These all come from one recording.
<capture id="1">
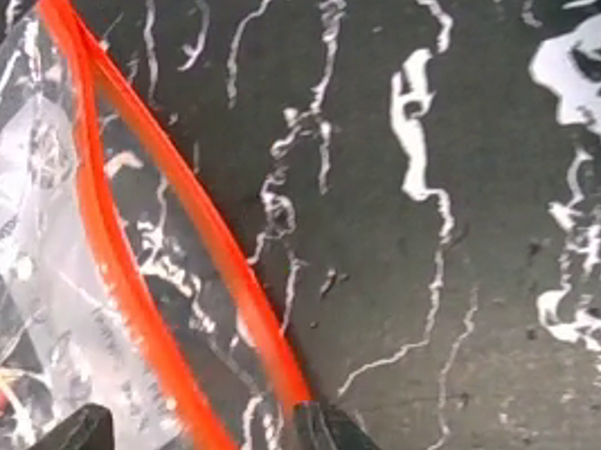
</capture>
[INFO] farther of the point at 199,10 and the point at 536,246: the point at 199,10
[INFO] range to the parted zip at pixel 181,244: 31.3 centimetres
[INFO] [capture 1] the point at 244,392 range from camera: 29.4 centimetres
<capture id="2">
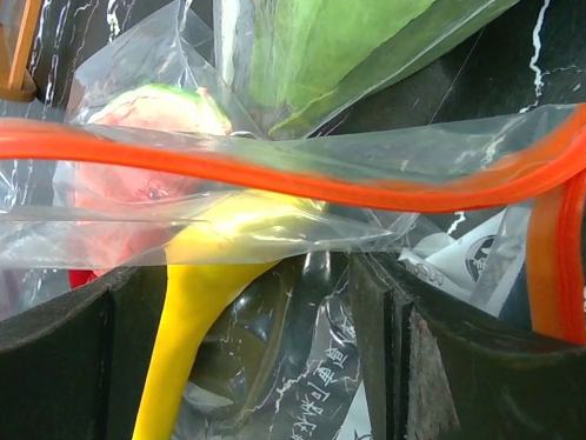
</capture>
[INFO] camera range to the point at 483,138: 12.8 centimetres
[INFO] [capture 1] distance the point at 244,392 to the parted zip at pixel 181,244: 5.8 centimetres
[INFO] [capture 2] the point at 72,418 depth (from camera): 8.1 centimetres
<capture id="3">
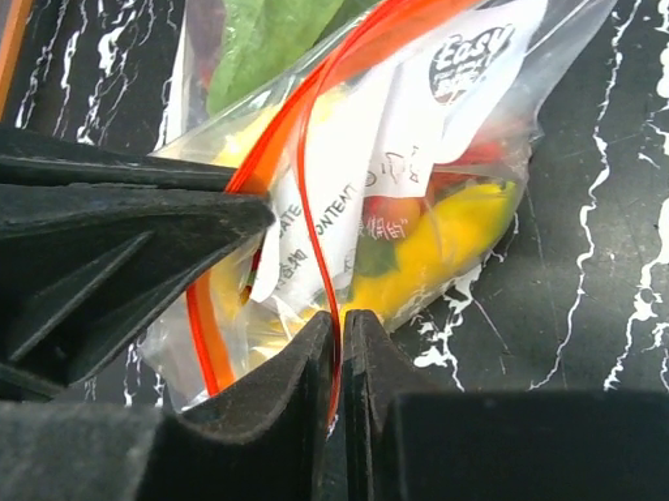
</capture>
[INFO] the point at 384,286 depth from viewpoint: 19.5 centimetres
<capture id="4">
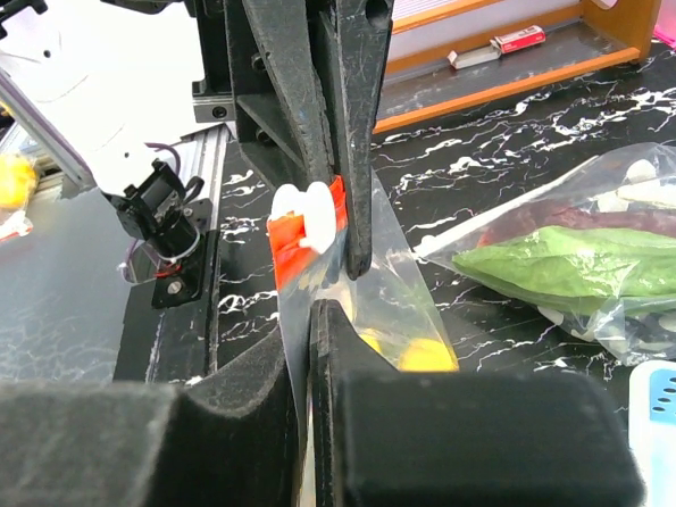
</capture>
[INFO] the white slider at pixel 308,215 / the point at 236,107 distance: 7.5 centimetres
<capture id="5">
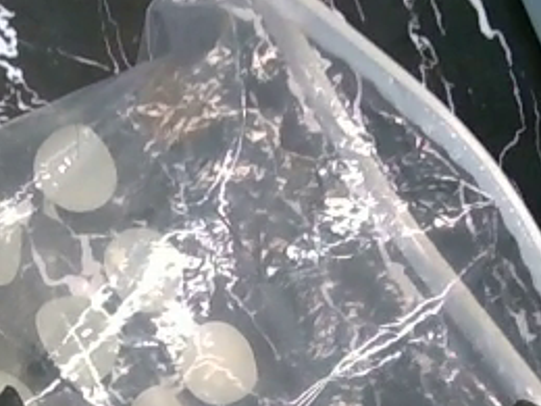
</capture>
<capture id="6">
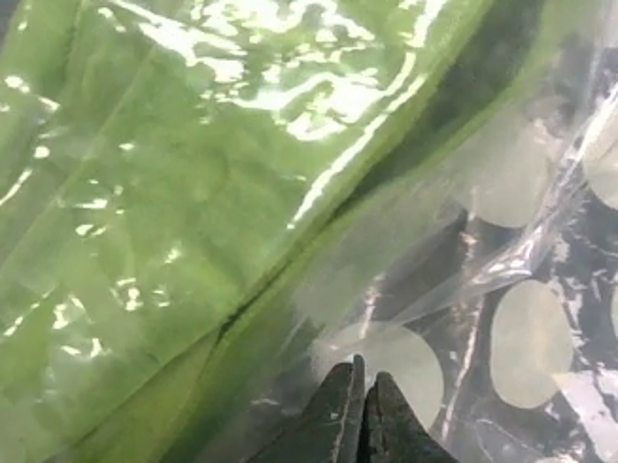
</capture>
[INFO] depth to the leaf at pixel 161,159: 11.4 centimetres
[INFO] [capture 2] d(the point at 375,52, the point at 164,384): 15.2 centimetres
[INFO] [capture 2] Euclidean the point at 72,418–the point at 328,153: 9.5 centimetres
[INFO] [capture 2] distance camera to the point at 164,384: 19.0 centimetres
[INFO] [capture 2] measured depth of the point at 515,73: 12.2 centimetres
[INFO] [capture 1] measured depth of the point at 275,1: 32.8 centimetres
